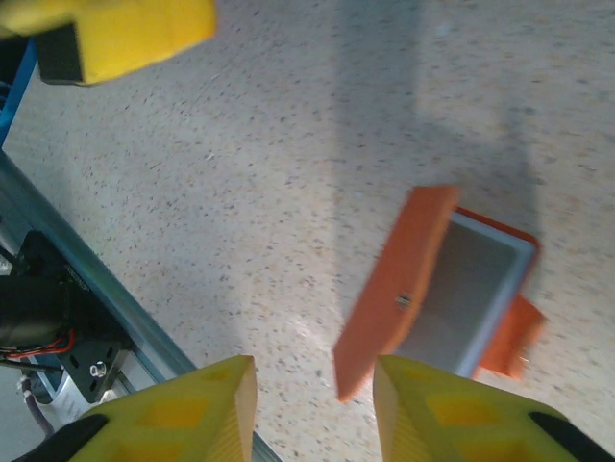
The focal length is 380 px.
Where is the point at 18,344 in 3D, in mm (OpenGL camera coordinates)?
(-240, -90, -308)

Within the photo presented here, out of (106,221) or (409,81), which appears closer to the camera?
(409,81)

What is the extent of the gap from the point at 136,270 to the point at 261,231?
13.5cm

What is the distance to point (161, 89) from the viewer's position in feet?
1.114

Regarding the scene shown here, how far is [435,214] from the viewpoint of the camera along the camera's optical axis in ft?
0.519

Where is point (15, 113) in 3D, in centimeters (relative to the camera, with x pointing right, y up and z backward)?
(-36.9, 15.3, -46.9)

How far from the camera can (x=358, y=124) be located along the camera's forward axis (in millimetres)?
244

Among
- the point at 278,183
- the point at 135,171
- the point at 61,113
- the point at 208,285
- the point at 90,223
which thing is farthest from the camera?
the point at 61,113

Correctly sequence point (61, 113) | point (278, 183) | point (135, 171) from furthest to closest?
point (61, 113), point (135, 171), point (278, 183)

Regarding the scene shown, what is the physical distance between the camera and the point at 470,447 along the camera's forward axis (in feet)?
0.193

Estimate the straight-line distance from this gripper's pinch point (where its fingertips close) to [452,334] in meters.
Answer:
0.126

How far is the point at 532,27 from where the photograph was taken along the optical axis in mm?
201

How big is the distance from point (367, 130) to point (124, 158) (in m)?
0.241

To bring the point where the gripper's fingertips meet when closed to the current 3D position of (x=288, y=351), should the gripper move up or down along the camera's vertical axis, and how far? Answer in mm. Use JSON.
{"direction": "down", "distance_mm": 43}

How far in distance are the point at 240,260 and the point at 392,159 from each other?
0.129 m

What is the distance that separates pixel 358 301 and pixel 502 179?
10.5 cm

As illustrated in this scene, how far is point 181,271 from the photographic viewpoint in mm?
303

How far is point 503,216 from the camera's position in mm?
198

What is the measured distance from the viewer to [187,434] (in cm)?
5.9

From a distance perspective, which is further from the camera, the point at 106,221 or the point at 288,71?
the point at 106,221

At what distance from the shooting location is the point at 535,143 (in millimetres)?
194

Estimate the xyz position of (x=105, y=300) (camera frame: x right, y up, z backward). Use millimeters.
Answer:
(-187, -60, -342)

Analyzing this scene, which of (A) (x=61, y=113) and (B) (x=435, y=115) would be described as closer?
(B) (x=435, y=115)

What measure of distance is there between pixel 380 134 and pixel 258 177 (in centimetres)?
9.3

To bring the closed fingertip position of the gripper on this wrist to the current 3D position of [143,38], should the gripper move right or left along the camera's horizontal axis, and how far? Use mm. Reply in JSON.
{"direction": "left", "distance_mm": 72}

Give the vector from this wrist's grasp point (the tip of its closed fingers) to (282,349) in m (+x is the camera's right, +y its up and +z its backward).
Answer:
(-0.019, -0.042, -0.159)

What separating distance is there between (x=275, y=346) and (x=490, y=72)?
21.2 cm
